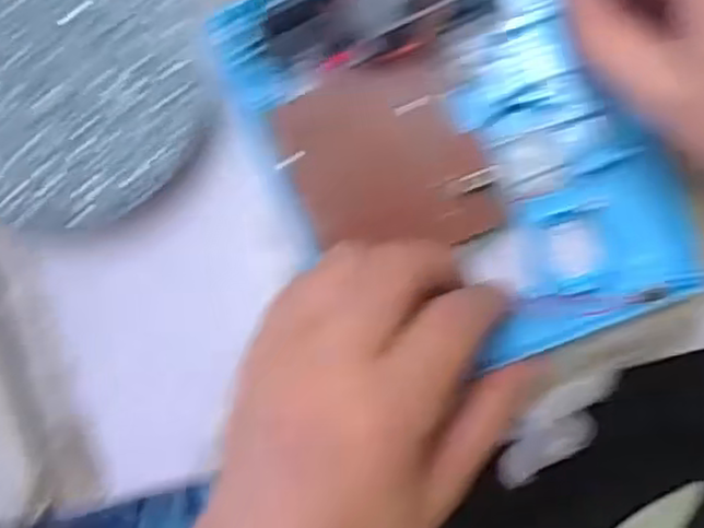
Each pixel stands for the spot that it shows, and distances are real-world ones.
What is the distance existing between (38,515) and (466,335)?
0.234 m

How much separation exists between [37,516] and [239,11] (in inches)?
9.76

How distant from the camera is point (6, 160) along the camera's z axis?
1.118 feet

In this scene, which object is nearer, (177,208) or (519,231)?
(519,231)

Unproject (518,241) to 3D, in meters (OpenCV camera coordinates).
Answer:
(0.062, -0.009, 0.282)

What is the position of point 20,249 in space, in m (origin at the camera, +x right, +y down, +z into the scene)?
(-0.149, -0.007, 0.356)

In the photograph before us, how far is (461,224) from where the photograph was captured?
0.919ft

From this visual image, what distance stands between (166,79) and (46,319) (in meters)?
0.127

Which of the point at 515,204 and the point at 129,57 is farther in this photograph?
the point at 129,57

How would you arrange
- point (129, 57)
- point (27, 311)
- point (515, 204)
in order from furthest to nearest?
point (27, 311)
point (129, 57)
point (515, 204)

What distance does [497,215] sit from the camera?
281mm

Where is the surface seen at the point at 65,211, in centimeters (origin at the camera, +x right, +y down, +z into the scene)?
(-12.5, -2.3, 34.3)

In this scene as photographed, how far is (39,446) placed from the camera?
369mm

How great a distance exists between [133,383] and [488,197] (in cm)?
19.4

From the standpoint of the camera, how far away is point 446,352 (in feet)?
0.806

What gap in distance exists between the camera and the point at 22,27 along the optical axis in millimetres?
334

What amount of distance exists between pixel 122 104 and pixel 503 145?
0.536 ft

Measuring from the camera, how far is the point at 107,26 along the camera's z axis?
32.8cm

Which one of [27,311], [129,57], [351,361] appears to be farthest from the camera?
[27,311]

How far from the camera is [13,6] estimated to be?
33.3cm

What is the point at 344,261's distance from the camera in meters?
0.258

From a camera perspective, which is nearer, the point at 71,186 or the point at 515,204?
the point at 515,204

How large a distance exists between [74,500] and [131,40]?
0.696ft
